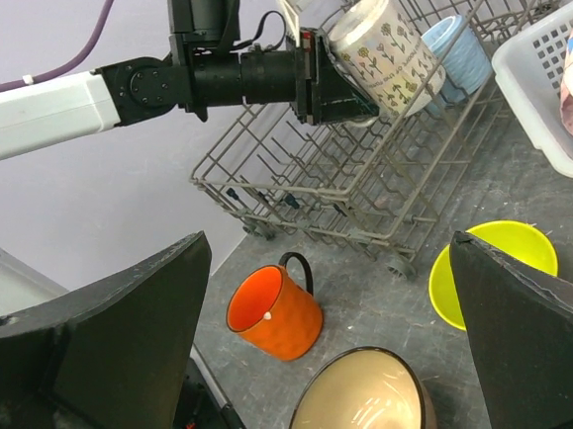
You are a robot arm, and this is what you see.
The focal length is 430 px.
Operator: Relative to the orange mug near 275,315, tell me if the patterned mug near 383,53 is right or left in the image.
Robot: Right.
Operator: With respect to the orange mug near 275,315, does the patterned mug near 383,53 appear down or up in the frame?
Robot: Up.
